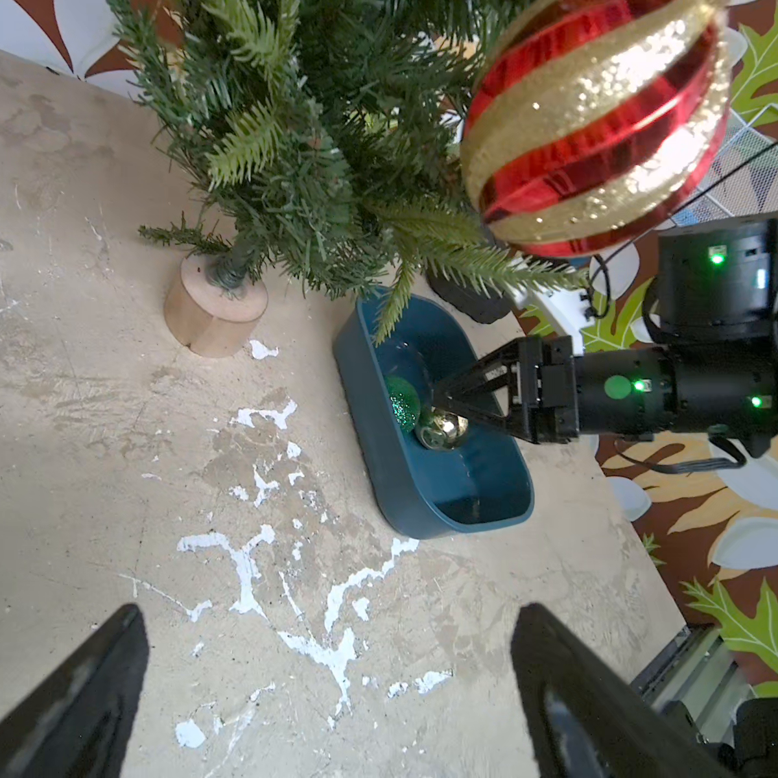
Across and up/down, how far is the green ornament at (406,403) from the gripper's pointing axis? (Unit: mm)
Right 79 mm, then down 136 mm.

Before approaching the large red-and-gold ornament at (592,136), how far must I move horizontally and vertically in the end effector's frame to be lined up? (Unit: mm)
Right 71 mm, then up 91 mm.

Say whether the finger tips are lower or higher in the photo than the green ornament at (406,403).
Lower.

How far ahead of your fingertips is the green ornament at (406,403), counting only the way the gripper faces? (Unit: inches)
Roughly 13.4 in.

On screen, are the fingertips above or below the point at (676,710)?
Above.

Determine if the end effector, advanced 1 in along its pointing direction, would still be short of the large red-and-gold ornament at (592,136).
Yes.

